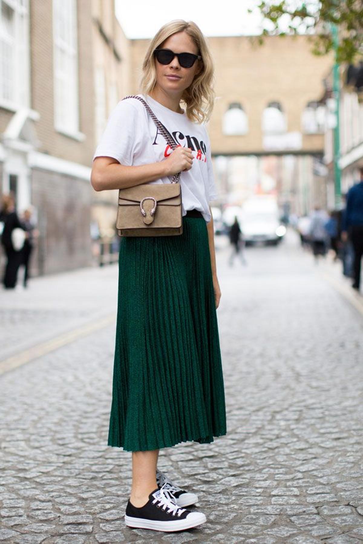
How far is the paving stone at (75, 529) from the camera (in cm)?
311.9
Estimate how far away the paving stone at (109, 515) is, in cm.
327.9
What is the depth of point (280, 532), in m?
3.061
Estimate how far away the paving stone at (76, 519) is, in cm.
323.0
